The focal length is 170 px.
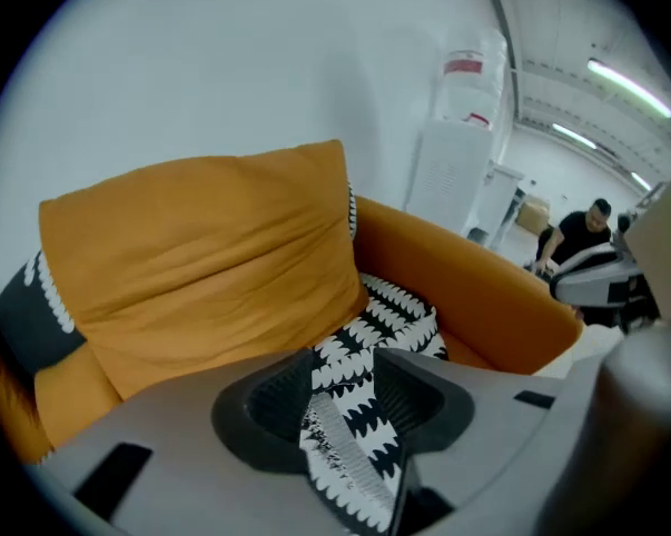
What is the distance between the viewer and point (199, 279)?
0.554 ft

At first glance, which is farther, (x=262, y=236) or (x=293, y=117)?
(x=293, y=117)

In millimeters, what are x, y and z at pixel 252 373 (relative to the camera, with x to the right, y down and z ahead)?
(-38, 48, 65)

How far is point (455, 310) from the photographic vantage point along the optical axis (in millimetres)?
291

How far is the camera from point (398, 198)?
0.712 metres

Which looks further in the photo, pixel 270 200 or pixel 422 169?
pixel 422 169

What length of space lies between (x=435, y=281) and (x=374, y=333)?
0.161 metres

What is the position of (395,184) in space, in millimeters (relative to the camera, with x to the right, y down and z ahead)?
(256, -363, 650)

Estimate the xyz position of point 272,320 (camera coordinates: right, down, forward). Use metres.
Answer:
(-0.088, 0.073, 0.221)

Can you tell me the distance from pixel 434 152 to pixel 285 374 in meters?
0.810

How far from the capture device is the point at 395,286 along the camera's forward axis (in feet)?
1.287

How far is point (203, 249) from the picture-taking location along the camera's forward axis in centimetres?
16.7

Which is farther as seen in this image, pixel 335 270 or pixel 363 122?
pixel 363 122

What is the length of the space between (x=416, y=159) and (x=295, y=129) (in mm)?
547

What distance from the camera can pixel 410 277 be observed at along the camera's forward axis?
0.356 meters

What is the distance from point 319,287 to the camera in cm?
26.7

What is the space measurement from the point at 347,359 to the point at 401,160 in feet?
2.379

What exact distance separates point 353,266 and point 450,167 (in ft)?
1.938

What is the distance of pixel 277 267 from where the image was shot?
0.724 ft

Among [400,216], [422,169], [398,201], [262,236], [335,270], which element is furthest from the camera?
[398,201]

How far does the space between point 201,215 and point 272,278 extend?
0.387 ft

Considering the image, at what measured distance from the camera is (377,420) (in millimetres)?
175

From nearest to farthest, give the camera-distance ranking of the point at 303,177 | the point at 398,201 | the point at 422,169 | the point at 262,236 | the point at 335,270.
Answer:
1. the point at 262,236
2. the point at 303,177
3. the point at 335,270
4. the point at 422,169
5. the point at 398,201
